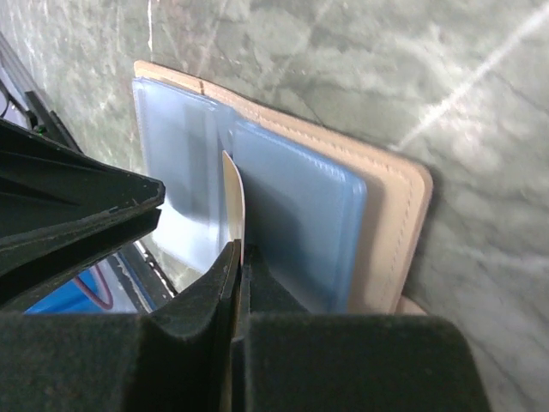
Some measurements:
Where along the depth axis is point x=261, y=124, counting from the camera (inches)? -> The camera is 5.0 inches from point x=261, y=124.
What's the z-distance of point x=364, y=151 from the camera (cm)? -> It's about 10.0 centimeters away.
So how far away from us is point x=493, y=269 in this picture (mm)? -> 87 millimeters, roughly.
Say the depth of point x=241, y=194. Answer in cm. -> Point x=241, y=194 sits about 13.8 centimeters away.
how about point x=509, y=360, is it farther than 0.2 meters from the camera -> no
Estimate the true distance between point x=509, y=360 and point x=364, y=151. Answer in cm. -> Looks like 6.2 centimeters.
